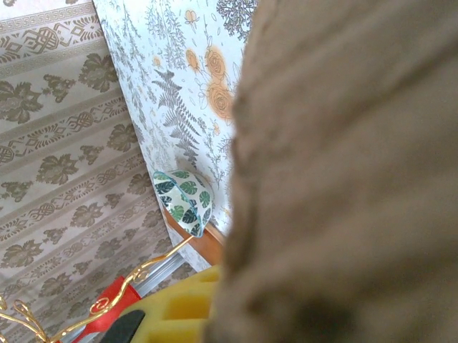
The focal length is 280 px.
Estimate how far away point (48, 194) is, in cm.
52.5
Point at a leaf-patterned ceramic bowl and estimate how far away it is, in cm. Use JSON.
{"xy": [184, 193], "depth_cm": 38.8}
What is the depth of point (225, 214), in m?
0.459
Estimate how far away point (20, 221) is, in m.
0.514
